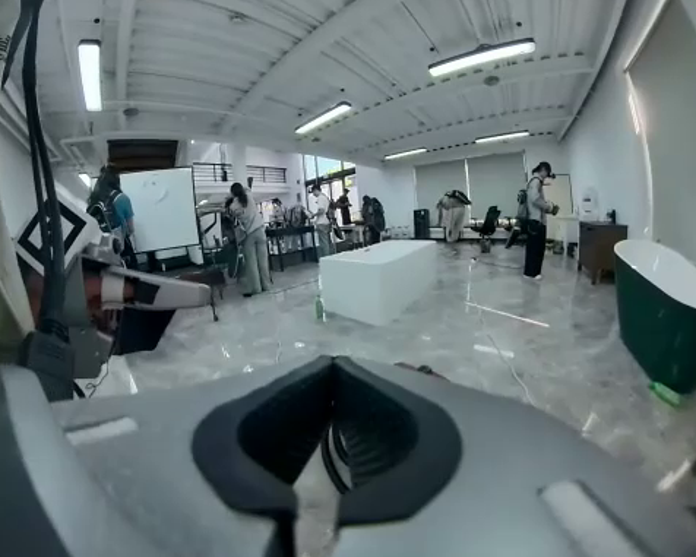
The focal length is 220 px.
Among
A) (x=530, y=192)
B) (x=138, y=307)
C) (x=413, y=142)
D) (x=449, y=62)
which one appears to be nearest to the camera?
(x=138, y=307)

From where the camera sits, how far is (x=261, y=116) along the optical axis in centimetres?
301.8

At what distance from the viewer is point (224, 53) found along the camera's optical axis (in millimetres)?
1449

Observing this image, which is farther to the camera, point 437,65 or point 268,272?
point 268,272

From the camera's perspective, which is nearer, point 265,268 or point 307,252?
point 265,268

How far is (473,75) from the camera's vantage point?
2.085 meters

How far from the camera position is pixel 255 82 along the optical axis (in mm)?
2115

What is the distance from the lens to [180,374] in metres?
1.309

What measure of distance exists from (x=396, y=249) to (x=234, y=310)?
2.046 meters

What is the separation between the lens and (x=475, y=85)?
7.036 feet

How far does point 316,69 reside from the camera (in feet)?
6.717

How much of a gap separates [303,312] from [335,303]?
39.3cm

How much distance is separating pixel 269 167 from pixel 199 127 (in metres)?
1.865

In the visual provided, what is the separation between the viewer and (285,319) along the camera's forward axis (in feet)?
7.337

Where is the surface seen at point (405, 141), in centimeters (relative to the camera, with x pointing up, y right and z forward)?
(333.1, 146.5, 472.9)

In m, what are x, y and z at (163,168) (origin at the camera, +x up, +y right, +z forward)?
(1.142, -2.019, 1.770)

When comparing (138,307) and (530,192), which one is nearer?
(138,307)

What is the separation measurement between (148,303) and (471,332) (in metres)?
1.970

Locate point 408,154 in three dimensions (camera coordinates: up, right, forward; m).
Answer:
(3.056, 1.554, 4.900)

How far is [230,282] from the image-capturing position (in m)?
3.722

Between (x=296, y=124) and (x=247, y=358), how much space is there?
13.209 ft

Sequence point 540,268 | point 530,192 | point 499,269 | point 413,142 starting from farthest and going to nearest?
1. point 413,142
2. point 499,269
3. point 540,268
4. point 530,192

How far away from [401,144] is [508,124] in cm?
249.1
